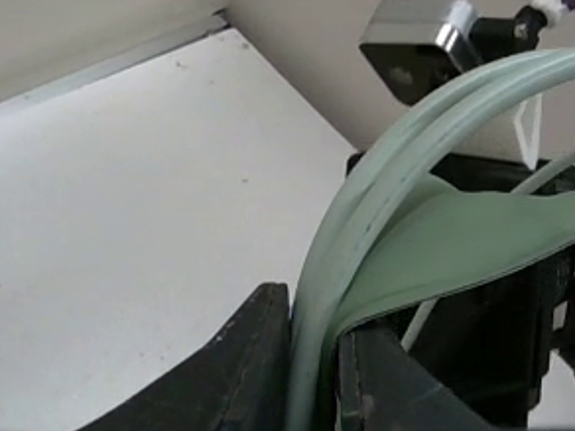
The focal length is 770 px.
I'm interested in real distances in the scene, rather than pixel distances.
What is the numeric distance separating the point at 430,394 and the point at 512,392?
0.670ft

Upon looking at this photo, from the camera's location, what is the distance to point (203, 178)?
2.775 ft

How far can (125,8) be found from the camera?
0.87 m

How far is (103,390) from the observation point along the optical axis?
67.7 cm

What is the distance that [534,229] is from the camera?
127mm

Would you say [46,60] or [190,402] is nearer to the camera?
[190,402]

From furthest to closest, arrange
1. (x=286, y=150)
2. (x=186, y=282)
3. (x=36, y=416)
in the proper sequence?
1. (x=286, y=150)
2. (x=186, y=282)
3. (x=36, y=416)

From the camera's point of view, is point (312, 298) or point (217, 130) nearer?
point (312, 298)

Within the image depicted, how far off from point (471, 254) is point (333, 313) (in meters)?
0.03

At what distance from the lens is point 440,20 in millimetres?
271

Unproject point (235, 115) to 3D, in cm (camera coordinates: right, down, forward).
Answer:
(-5.9, -11.8, 91.3)

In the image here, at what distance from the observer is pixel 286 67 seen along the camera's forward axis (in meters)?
1.00

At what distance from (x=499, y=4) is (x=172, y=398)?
0.77 m

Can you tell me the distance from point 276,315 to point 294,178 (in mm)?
765

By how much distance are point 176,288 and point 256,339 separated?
2.146 ft

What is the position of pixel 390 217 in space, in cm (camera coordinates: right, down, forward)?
(1.8, 0.0, 13.4)

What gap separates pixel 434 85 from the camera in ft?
0.95

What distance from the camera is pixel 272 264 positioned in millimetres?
811

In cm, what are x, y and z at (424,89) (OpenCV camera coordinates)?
(5.4, -4.9, 29.7)

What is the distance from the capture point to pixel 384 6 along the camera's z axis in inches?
11.45

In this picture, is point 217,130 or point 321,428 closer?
point 321,428

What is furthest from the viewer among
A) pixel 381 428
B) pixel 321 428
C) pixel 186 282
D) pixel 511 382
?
pixel 186 282

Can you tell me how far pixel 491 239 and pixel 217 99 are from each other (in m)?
0.81
